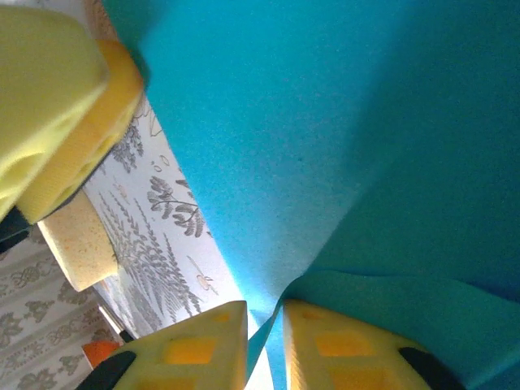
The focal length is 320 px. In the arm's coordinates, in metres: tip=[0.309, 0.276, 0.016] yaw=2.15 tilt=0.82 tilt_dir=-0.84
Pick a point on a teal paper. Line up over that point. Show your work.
Teal paper: at (342, 133)
Going straight down, the gripper lands at: (266, 315)
Gap right in the image ~ 0.015 m
Gap up in the image ~ 0.058 m
Image right, in the arm's axes = (cos(yaw), sin(yaw)) = (cos(2.15), sin(2.15)) = (-0.547, 0.837)
Image up, in the arm's axes = (-sin(yaw), cos(yaw)) = (-0.837, -0.547)
Move = gap right * image right + gap up * image up = 0.015 * (-0.547, 0.837) + 0.058 * (-0.837, -0.547) = (-0.057, -0.019) m
Goal = tip + move = (0.309, 0.276) + (-0.057, -0.019) = (0.252, 0.257) m
Length of the move = sqrt((-0.057)**2 + (-0.019)**2) = 0.060 m
Lined up before moving (within 0.02 m)? 0.060 >= 0.02, so no
